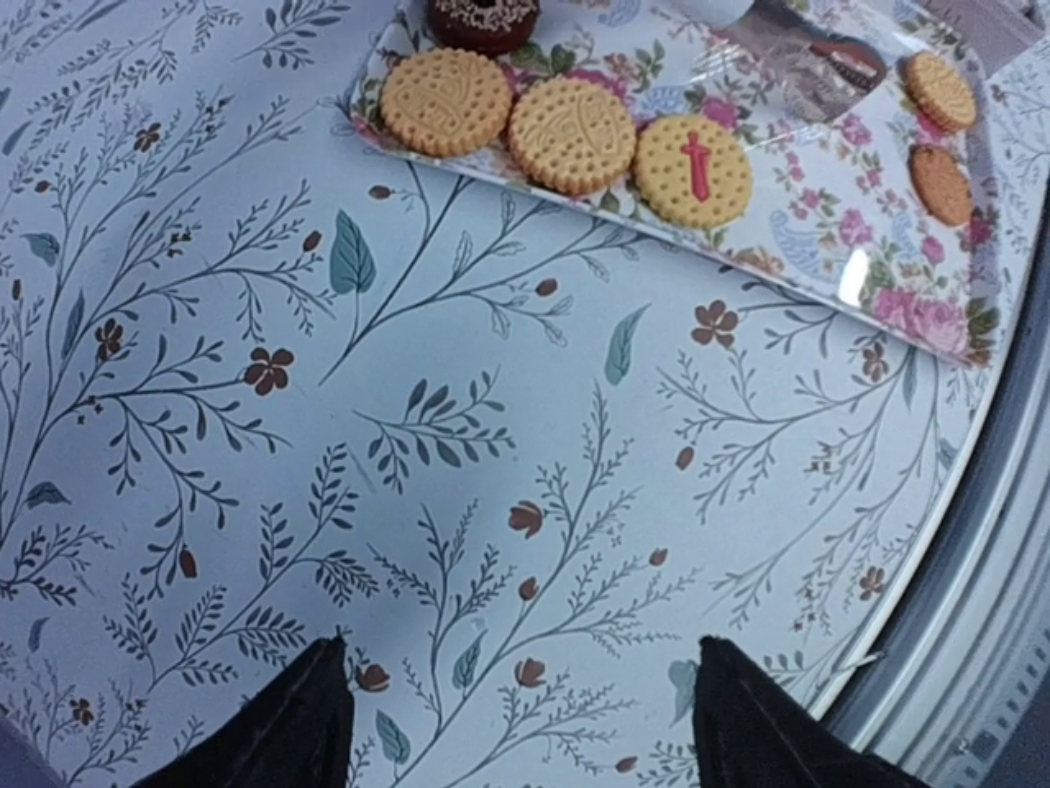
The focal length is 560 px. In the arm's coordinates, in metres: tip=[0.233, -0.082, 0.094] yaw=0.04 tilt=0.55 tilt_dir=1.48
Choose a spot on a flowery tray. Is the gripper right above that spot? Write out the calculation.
Flowery tray: pixel (837, 229)
Going straight down, the gripper lands at: (502, 564)
Gap right in the image ≈ 0.141 m
Gap up in the image ≈ 0.127 m
Image right, in the arm's axes = (cos(yaw), sin(yaw)) = (cos(0.04), sin(0.04)) = (0.999, 0.040)
Image up, in the arm's axes = (-sin(yaw), cos(yaw)) = (-0.040, 0.999)
Move = gap right * image right + gap up * image up = 0.141 * (0.999, 0.040) + 0.127 * (-0.040, 0.999) = (0.136, 0.133) m
Goal = tip + move = (0.233, -0.082) + (0.136, 0.133) = (0.369, 0.051) m
Length of the move = sqrt(0.136^2 + 0.133^2) = 0.190 m
Lined up (within 0.02 m)? 0.190 >= 0.02, so no
